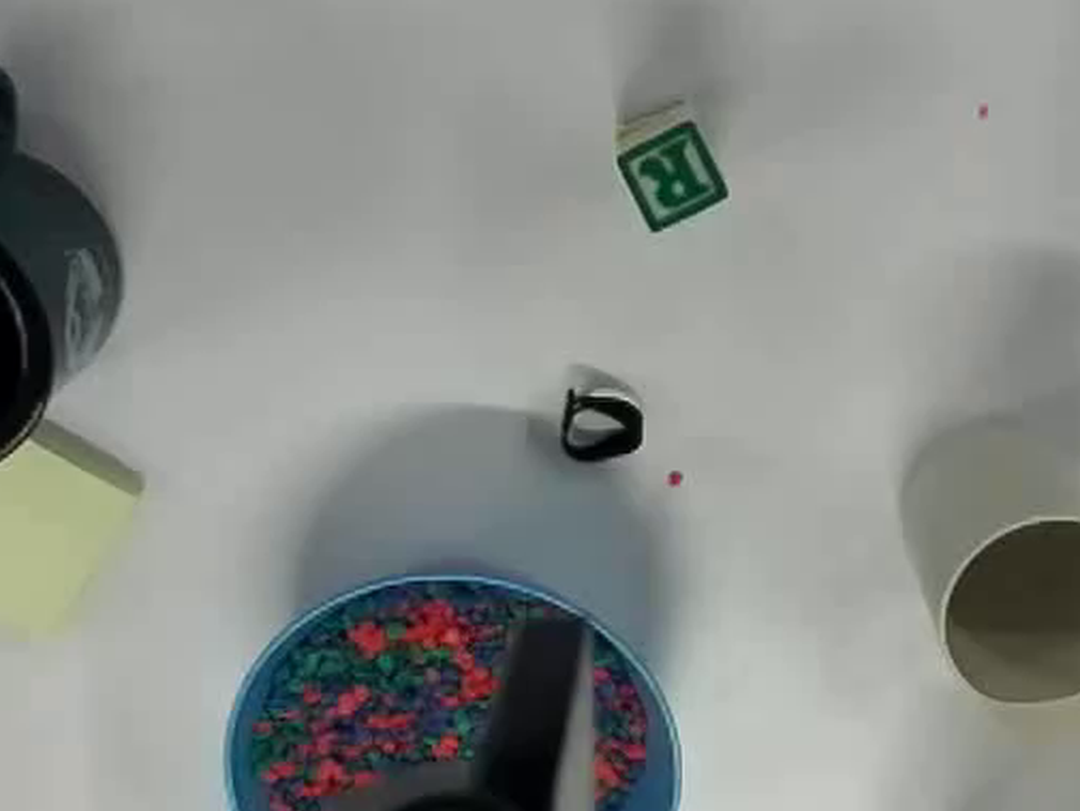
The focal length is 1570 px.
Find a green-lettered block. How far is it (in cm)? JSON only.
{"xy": [672, 172], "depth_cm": 54.6}
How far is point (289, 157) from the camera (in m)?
0.588
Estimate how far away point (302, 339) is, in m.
0.616
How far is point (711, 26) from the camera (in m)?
0.574
